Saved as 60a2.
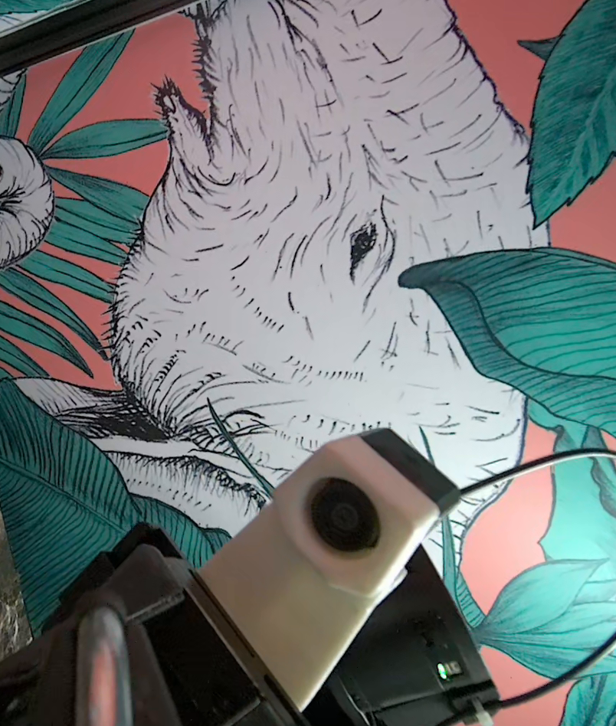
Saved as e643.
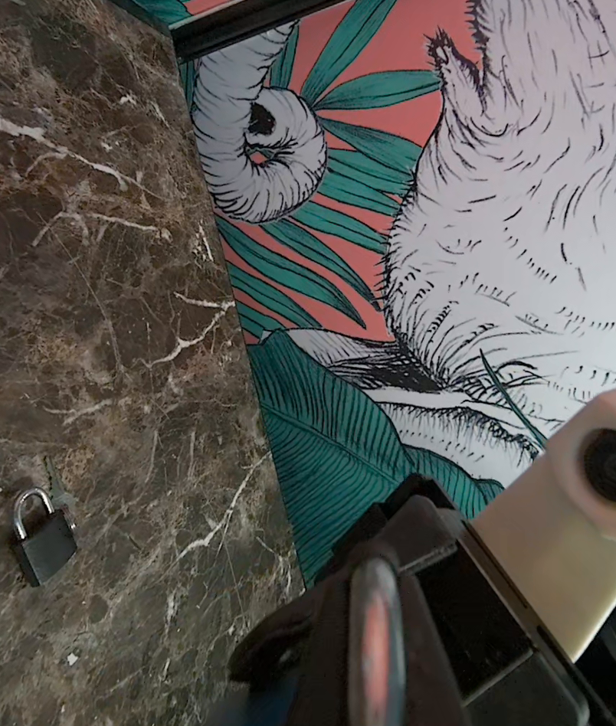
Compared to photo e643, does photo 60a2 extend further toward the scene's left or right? Right.
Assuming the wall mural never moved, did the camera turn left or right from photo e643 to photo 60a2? Right.
